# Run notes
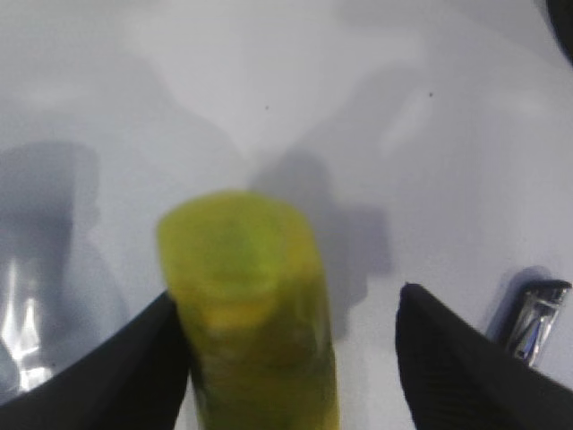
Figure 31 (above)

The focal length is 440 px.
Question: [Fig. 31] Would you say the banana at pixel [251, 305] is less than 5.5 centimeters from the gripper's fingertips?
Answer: yes

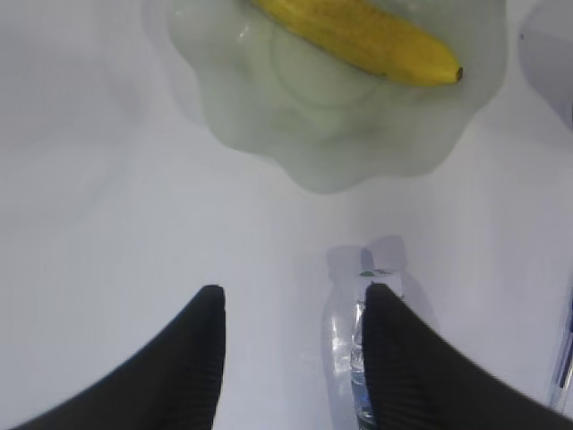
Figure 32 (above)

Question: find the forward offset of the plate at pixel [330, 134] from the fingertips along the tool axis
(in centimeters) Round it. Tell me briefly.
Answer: 23 centimeters ahead.

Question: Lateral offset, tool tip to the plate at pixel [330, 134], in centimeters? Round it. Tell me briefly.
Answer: Probably 3 centimeters to the right.

